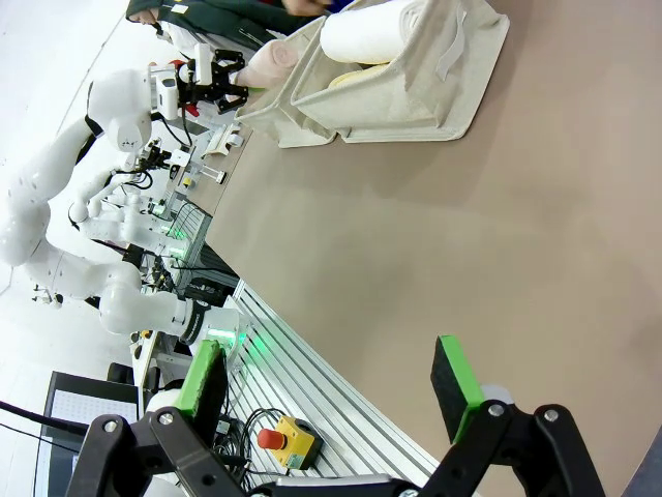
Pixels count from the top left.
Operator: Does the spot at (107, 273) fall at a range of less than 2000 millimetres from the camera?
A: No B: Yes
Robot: B
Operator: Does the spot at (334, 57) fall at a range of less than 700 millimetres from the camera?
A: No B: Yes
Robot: B
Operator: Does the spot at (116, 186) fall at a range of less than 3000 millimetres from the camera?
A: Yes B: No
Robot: A
